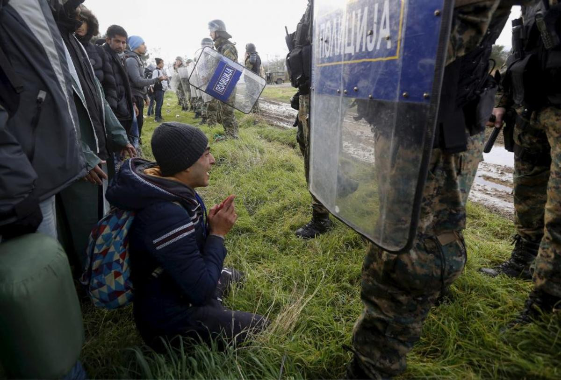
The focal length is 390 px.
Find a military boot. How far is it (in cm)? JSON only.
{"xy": [516, 260], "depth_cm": 196.1}
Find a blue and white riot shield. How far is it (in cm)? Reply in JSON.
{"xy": [226, 80], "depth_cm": 380.9}
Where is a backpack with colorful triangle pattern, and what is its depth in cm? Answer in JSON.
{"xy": [109, 260], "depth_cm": 144.1}
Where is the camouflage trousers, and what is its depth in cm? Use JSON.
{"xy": [306, 148], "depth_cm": 244.8}
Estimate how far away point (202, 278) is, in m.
1.446
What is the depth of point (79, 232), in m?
1.911
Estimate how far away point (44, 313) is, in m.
1.133
